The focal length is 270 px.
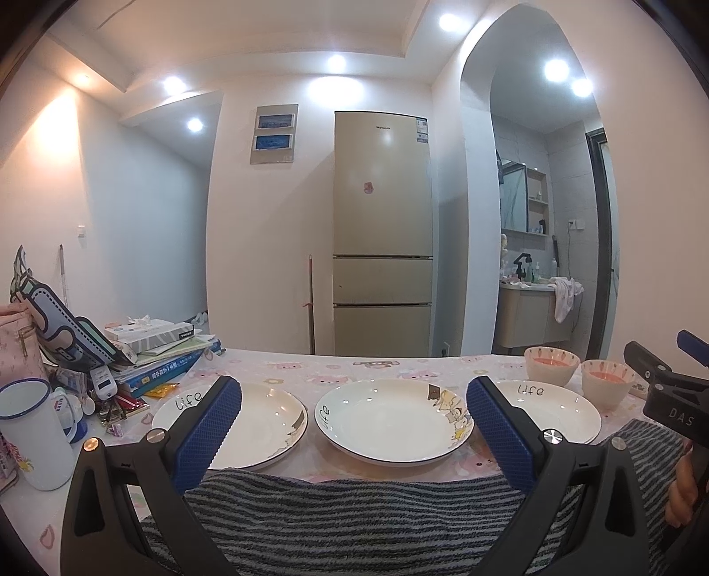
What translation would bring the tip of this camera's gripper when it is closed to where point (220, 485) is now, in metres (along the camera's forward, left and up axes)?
(0.026, 0.105, -0.112)

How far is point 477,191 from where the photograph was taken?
4.685 feet

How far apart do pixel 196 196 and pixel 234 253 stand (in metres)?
2.443

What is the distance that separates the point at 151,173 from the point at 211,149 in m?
0.850

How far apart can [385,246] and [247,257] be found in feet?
3.270

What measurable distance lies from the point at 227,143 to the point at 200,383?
1.919 metres

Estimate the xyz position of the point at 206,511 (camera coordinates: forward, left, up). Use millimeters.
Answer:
(129, 106, -153)

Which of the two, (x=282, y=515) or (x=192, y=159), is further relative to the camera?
(x=192, y=159)

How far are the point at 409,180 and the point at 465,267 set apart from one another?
616mm

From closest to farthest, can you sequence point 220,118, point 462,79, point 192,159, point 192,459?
point 192,459 < point 462,79 < point 220,118 < point 192,159

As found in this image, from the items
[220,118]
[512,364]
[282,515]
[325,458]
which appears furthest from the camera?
[220,118]

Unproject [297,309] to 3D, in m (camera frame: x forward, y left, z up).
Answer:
(1.851, 0.393, -0.079)

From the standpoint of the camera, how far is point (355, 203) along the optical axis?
131.8 cm

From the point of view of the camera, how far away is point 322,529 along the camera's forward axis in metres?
0.132

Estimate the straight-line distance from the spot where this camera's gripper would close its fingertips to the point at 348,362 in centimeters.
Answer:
46.2

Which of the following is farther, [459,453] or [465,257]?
[465,257]

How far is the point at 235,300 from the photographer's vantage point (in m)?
1.816

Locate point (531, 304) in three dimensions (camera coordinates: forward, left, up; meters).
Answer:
(1.545, -1.183, -0.038)

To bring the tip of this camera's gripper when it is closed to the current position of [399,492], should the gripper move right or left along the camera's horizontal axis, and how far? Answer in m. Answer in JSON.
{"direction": "right", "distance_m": 0.037}

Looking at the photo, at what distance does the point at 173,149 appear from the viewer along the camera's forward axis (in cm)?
251.1

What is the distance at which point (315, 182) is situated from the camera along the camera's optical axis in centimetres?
175.8

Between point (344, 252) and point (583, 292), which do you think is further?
point (583, 292)

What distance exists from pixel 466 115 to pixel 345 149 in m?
0.867

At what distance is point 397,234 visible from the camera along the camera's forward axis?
1.358 metres

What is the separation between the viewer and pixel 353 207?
1321 mm

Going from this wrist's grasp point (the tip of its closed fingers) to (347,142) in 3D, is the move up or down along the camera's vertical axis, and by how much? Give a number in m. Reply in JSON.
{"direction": "up", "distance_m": 0.851}

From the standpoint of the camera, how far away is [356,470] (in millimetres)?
251
